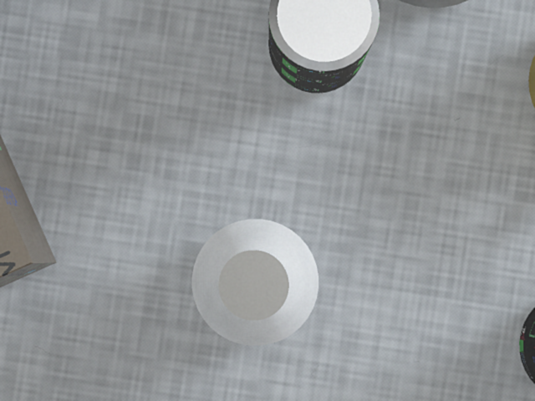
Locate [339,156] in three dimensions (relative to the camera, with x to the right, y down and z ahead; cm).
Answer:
(3.9, -2.4, 104.3)

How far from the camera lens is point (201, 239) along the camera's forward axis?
1.042 m

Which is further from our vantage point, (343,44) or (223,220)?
(223,220)

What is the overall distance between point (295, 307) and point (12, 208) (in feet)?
0.532

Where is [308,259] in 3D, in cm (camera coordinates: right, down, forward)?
(1.9, 2.8, 89.6)

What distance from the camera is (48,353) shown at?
1040mm

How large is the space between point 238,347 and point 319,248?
0.070 metres

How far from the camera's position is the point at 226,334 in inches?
35.31

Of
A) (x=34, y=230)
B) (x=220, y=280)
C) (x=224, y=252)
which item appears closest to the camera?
(x=220, y=280)

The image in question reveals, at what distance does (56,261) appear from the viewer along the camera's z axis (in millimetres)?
1042

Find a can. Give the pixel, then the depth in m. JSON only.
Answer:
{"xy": [320, 41], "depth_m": 0.911}

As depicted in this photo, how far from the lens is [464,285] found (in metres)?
1.041

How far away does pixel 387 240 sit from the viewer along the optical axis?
1042 millimetres

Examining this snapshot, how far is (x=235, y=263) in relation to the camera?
81.1 centimetres

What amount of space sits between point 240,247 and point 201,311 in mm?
47

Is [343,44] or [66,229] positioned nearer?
[343,44]

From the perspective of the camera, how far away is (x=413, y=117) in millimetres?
1044

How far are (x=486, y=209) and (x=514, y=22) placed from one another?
10.4 cm
